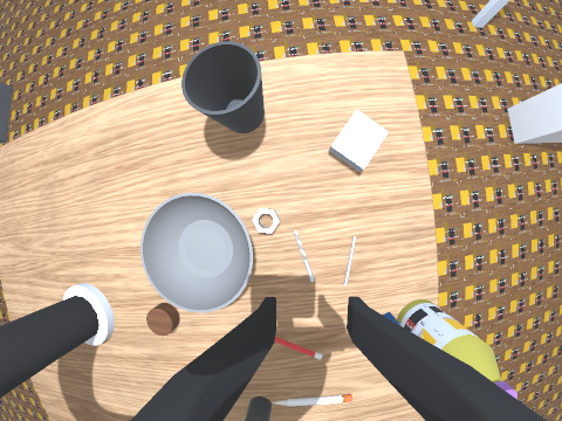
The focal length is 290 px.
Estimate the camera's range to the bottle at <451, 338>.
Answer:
8 in
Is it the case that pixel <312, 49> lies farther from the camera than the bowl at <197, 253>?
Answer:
Yes
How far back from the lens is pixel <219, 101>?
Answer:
12 in
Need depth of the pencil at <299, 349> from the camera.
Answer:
12 in
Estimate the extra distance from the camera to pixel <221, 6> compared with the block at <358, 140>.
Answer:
37 in
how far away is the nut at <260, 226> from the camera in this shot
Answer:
12 in
